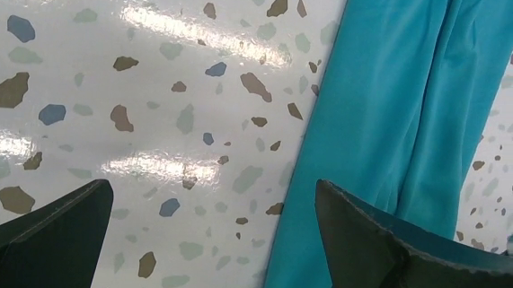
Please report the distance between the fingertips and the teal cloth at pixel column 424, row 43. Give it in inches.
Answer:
Around 9.9 inches
